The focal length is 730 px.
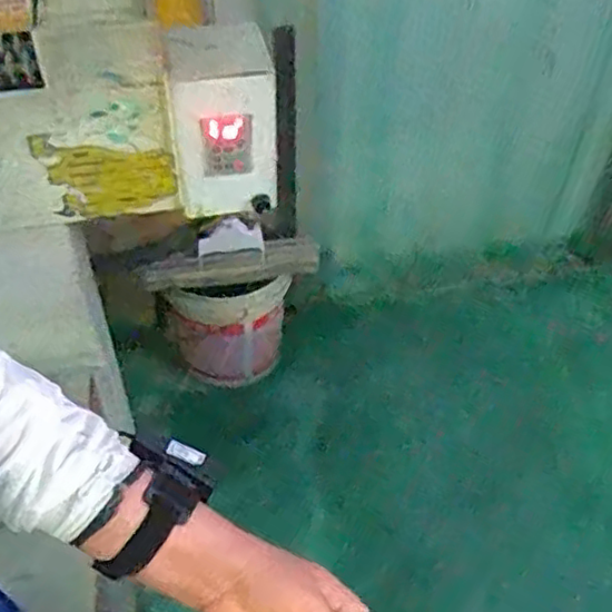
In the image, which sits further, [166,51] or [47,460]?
[166,51]

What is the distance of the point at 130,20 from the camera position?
881mm

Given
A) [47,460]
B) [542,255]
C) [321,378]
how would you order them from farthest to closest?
1. [321,378]
2. [542,255]
3. [47,460]

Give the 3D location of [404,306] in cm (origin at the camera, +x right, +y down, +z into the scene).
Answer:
(23.3, 0.3, 173.2)

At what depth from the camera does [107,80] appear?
890mm

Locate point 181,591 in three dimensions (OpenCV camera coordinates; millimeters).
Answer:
(-83, 192, 479)

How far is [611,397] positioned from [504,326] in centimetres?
27.7

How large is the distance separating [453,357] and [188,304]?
625 millimetres

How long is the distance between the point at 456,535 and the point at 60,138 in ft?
3.943

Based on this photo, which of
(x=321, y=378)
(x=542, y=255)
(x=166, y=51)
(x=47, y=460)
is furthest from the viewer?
(x=321, y=378)

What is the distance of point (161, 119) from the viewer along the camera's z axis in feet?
3.026

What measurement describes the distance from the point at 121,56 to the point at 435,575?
1262 millimetres

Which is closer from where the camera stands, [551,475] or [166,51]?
[166,51]

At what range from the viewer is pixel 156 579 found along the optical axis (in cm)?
47.7

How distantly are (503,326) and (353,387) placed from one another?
0.382m

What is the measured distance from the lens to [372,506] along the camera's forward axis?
170.0 cm

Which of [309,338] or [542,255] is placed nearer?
[542,255]

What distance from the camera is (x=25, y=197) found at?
3.207ft

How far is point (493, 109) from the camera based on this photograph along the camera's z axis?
1532mm

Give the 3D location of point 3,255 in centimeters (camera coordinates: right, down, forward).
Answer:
(-46.0, -7.6, 111.7)

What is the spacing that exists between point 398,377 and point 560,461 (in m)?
0.411

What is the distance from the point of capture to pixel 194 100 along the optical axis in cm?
90.8

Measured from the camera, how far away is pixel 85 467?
45.2 centimetres
